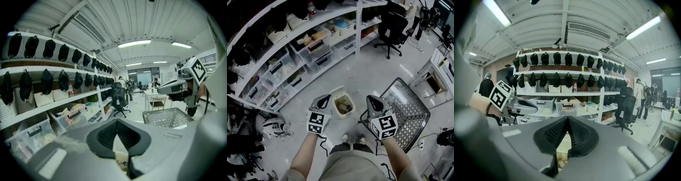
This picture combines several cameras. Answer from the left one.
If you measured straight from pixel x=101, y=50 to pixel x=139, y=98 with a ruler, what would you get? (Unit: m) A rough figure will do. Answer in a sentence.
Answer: My estimate is 3.4 m.
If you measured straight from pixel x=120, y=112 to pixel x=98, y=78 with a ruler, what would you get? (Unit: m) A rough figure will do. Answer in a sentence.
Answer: My estimate is 1.5 m.
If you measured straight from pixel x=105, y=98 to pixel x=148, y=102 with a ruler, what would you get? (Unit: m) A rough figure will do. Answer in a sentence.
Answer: My estimate is 1.2 m.
